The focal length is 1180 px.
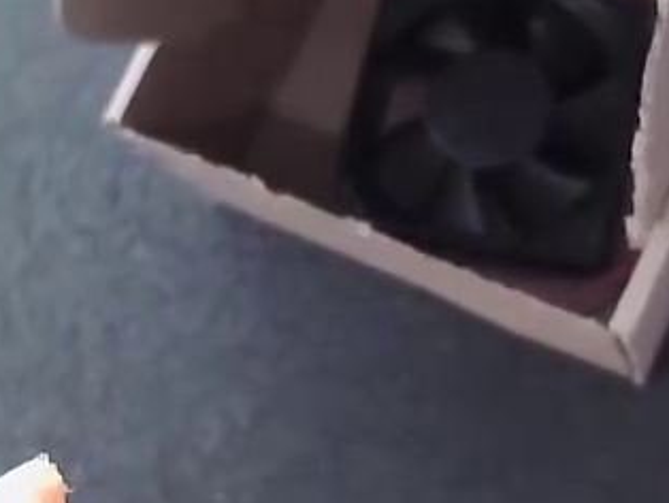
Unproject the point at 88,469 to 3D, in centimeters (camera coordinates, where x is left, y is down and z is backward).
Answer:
(9.5, 8.1, -42.9)

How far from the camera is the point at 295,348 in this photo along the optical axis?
0.41 metres

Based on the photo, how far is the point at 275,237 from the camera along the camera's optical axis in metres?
0.43

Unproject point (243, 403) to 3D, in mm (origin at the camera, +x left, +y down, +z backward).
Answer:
(33, 54, -416)

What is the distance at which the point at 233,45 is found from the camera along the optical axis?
40.0 centimetres

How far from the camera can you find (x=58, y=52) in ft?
1.57

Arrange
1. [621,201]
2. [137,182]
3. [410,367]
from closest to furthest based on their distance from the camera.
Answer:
1. [621,201]
2. [410,367]
3. [137,182]

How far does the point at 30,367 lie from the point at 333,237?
0.15 m

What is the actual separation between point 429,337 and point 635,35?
0.12 metres

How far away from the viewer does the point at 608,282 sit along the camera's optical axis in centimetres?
38.3

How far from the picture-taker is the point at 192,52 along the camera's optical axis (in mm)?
377

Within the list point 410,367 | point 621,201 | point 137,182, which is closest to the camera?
point 621,201

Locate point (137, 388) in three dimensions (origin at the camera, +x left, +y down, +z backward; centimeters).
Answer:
(7.4, 5.0, -43.0)

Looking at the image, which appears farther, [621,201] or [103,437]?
[103,437]

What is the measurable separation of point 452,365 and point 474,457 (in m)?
0.03

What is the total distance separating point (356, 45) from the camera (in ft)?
1.43

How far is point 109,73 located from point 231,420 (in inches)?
6.07

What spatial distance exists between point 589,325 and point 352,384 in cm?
12.3

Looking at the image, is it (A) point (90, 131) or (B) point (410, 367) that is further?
(A) point (90, 131)

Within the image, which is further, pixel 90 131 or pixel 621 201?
pixel 90 131

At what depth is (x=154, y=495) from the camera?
0.42m

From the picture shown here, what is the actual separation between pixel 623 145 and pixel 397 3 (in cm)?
9.3

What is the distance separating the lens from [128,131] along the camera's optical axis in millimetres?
357
